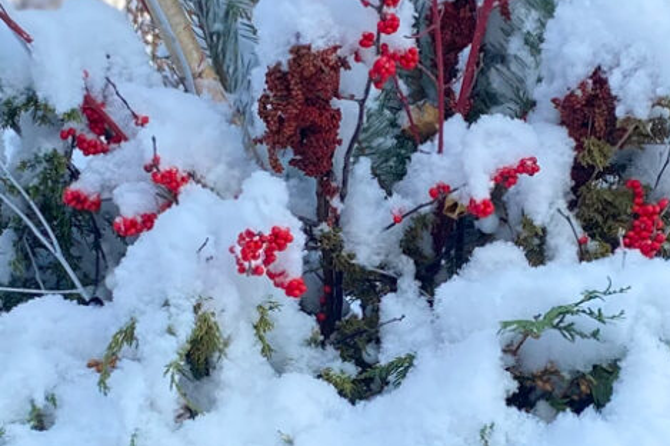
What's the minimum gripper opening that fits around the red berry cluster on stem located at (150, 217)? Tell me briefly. Around 3.5 cm across.
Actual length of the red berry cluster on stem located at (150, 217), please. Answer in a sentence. It comes to about 6.4 cm.
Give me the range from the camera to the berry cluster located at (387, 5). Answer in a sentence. It's 96.9 cm away.
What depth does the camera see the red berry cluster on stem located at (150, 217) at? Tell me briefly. Roughly 101.2 cm from the viewpoint.
